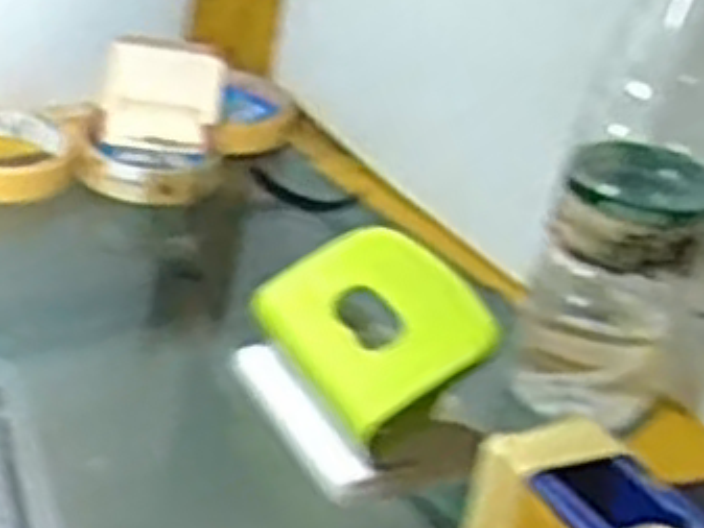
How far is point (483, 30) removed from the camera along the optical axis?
74.7cm

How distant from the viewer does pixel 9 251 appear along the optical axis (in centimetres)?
80.5

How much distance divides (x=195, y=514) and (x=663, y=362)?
470mm

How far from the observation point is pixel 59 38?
807mm

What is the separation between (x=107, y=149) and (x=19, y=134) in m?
0.066

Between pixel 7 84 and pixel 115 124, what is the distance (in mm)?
81

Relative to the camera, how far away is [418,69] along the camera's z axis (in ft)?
2.662

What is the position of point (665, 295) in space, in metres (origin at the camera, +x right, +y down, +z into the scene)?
(0.137, 0.014, 0.646)

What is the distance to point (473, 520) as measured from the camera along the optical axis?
1.547ft

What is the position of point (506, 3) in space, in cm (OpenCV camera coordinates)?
(7.7, -13.6, 71.9)

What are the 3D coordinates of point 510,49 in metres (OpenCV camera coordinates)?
(0.081, -0.114, 0.736)

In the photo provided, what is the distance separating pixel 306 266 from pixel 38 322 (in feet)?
1.303

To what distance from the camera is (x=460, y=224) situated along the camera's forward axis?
0.856 m

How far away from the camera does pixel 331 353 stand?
0.569 meters

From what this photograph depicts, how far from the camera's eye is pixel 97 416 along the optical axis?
3.298ft

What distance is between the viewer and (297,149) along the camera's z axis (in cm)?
85.2
